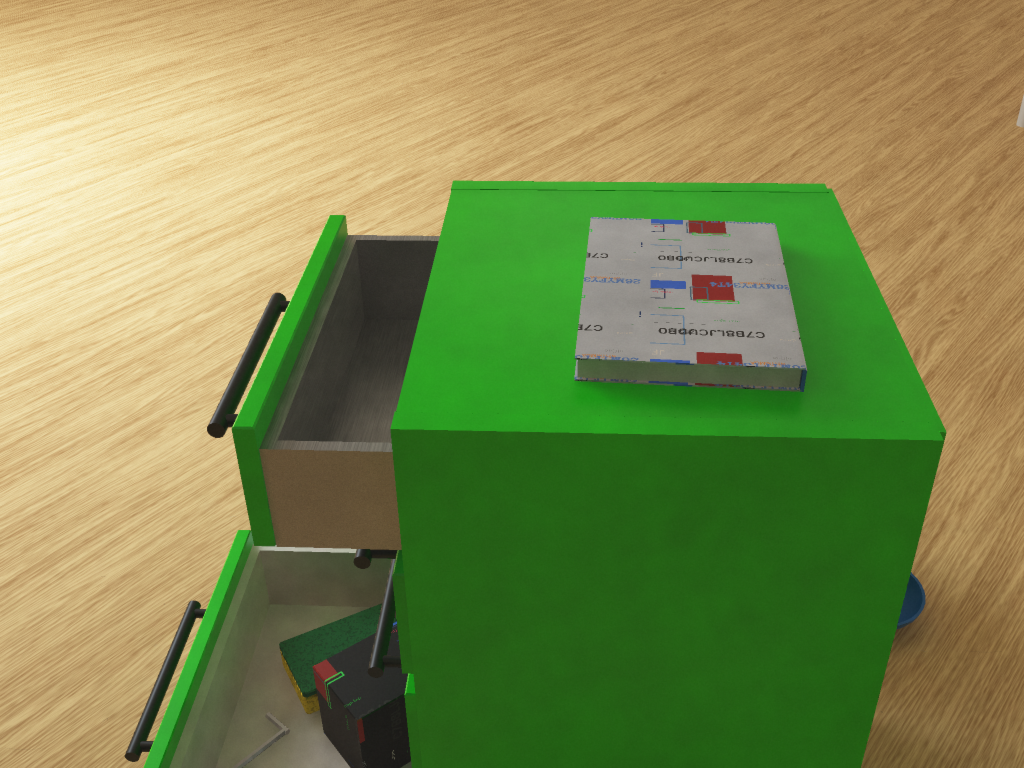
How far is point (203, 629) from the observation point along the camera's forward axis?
2.815 ft

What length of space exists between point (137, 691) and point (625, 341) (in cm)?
72.6

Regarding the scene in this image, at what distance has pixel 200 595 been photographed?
1.17 m

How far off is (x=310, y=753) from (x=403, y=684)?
111 mm

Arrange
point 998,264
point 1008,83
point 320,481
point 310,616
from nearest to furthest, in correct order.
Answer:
1. point 320,481
2. point 310,616
3. point 998,264
4. point 1008,83

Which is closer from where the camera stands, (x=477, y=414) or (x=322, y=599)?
(x=477, y=414)

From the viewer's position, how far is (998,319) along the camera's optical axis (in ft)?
5.36

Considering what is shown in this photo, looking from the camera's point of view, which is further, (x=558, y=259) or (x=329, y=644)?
(x=329, y=644)

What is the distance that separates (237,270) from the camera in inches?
70.91

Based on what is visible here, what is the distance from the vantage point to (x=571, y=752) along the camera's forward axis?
0.66 metres

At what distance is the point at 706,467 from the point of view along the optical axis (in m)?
0.54

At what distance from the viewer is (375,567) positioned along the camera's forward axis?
96.0cm

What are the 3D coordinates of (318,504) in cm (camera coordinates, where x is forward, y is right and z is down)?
(59.4, -10.6, 6.6)

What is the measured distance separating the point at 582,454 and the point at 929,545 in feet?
2.71

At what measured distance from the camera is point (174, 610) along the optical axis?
3.782 ft

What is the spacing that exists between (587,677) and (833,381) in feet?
0.72

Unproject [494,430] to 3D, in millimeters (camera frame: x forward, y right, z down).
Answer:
(530, -9, 23)
